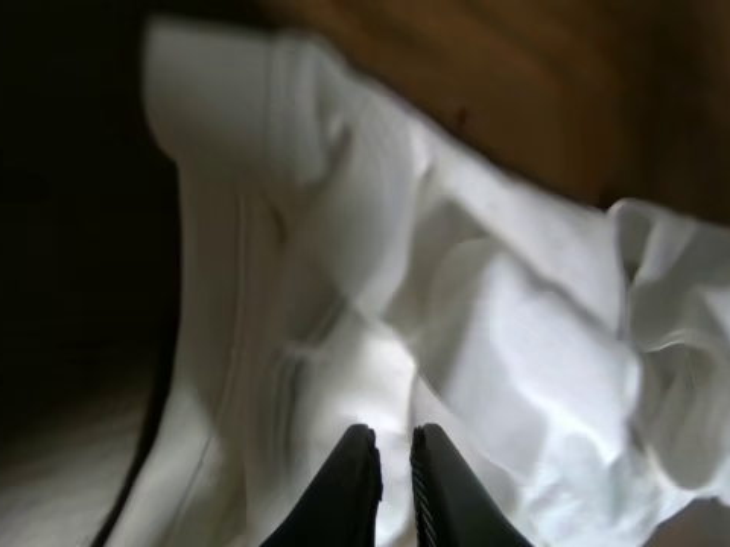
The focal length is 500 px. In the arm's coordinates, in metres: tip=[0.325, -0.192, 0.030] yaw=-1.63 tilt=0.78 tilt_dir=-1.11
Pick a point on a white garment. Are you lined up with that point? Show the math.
White garment: at (414, 295)
Where the gripper would land if it went straight down: (294, 396)
Offset right in the image ≈ 0.039 m
Offset up in the image ≈ 0.022 m
Image right, in the arm's axes = (cos(yaw), sin(yaw)) = (cos(-1.63), sin(-1.63)) = (-0.059, -0.998)
Image up, in the arm's axes = (-sin(yaw), cos(yaw)) = (0.998, -0.059)
Move = offset right * image right + offset up * image up = 0.039 * (-0.059, -0.998) + 0.022 * (0.998, -0.059) = (0.020, -0.040) m
Target = tip + move = (0.325, -0.192) + (0.020, -0.040) = (0.345, -0.232) m
Length of the move = sqrt(0.020^2 + (-0.040)^2) = 0.045 m
Lined up (within 0.02 m)? 0.045 >= 0.02, so no
